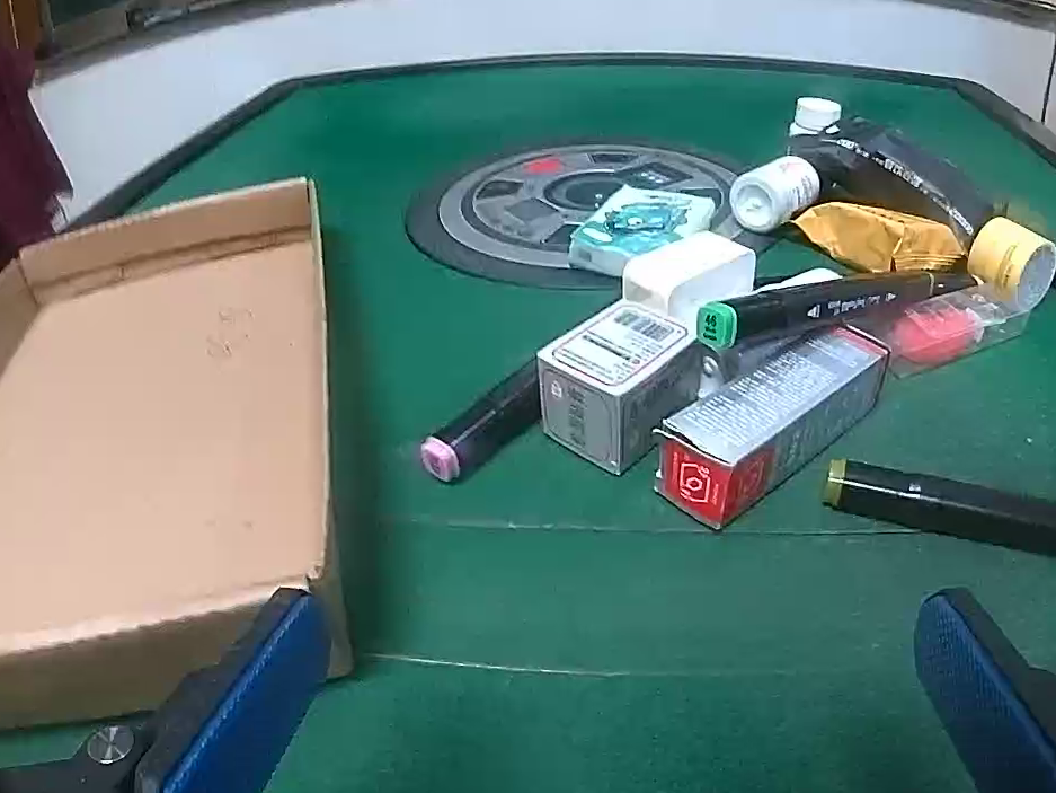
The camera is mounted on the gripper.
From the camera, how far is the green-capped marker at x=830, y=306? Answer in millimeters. 237 millimeters
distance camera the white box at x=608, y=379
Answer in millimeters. 211 millimeters
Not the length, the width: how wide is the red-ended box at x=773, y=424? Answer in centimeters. 3.5 centimeters
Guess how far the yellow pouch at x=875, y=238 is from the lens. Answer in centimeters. 32.4 centimeters
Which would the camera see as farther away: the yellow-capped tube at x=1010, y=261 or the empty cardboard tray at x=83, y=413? the yellow-capped tube
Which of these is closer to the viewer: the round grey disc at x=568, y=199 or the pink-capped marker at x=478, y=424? the pink-capped marker
